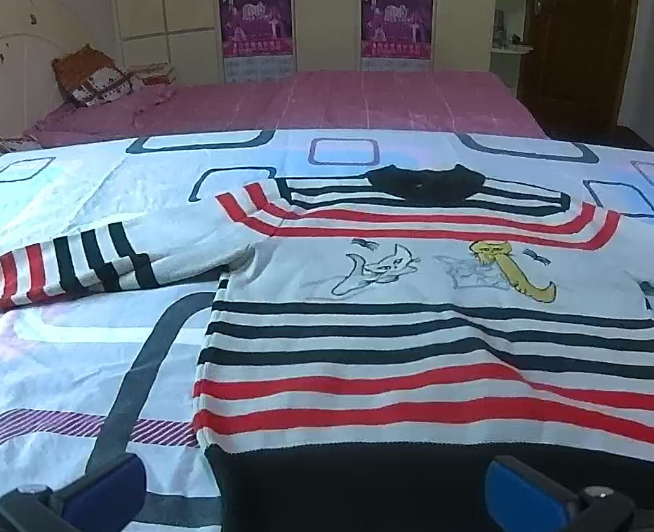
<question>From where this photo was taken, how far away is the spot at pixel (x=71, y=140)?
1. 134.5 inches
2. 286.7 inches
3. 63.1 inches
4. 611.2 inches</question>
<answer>3</answer>
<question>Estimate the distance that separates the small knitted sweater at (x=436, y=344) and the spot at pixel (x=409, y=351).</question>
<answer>0.9 inches</answer>
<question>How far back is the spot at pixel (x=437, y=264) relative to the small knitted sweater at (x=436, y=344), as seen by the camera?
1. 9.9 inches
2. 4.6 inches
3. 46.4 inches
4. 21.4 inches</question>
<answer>2</answer>
